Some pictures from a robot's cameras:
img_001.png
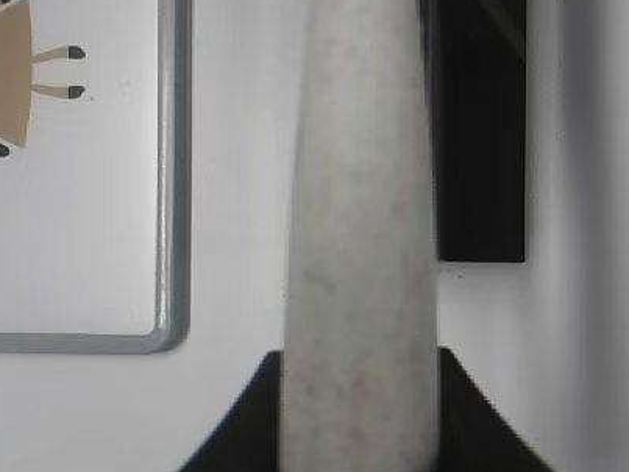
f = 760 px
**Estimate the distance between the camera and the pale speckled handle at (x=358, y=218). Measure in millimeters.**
85 mm

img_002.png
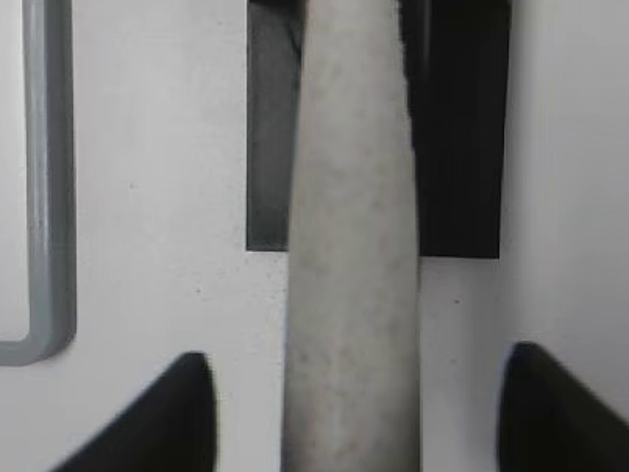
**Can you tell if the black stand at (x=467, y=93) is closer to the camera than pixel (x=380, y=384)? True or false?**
False

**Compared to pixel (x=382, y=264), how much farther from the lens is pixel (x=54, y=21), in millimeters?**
138 mm

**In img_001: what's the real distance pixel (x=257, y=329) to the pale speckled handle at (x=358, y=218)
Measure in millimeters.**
224 mm

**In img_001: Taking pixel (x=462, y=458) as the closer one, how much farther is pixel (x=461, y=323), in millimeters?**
204 mm

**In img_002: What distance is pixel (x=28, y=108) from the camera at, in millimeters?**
237 mm

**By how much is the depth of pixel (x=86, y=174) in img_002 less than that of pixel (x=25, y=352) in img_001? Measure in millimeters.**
76 mm

